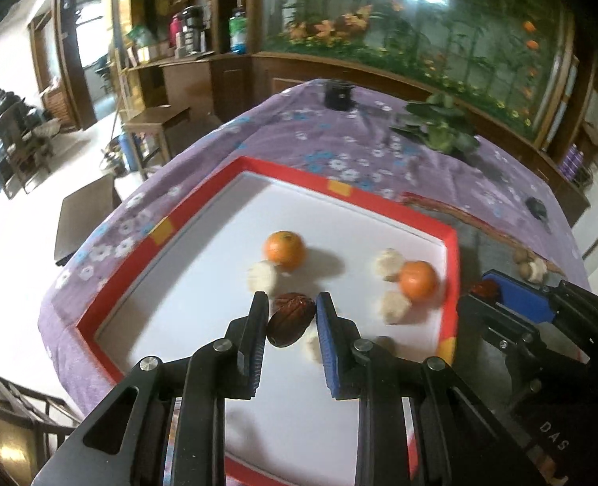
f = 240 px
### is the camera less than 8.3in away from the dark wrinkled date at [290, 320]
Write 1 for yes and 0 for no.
1

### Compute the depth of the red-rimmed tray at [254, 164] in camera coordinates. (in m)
0.279m

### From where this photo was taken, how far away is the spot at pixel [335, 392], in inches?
2.7in

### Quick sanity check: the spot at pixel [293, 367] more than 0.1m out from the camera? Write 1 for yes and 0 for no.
1

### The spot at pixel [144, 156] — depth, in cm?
140.8cm

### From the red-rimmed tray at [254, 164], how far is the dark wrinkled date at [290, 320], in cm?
21.8cm

